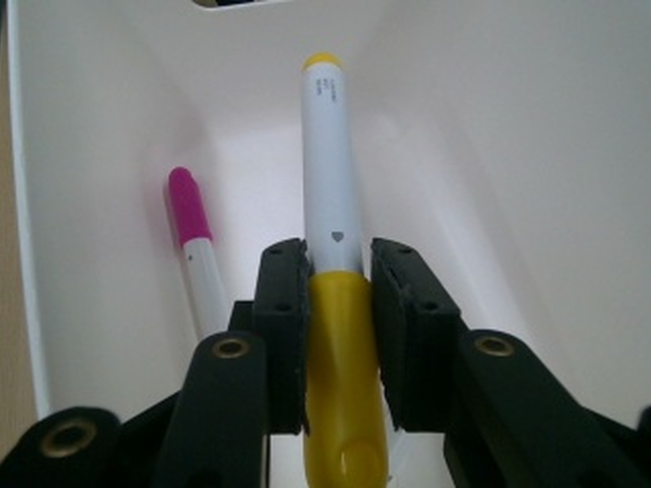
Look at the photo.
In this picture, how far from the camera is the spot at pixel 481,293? ~24.4 centimeters
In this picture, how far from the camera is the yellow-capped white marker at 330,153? ~12.1 centimeters
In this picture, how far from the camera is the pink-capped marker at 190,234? ~22.0 centimeters
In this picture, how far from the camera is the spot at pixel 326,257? ~10.4 centimeters
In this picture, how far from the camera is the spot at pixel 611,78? ~16.0 centimeters
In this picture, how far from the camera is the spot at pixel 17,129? ~8.7 centimeters
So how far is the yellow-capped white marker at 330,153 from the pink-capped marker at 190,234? ~12.2 centimeters
